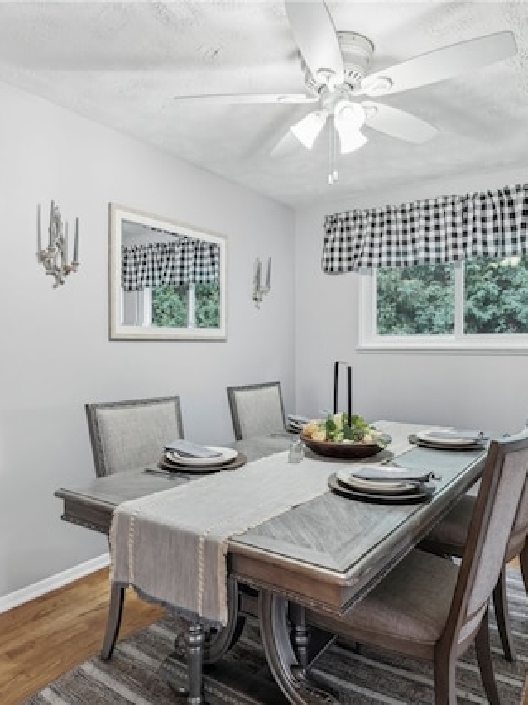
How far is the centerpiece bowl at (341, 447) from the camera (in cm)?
198.7
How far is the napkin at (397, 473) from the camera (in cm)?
159.0
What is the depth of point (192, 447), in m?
1.951
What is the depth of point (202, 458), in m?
1.901
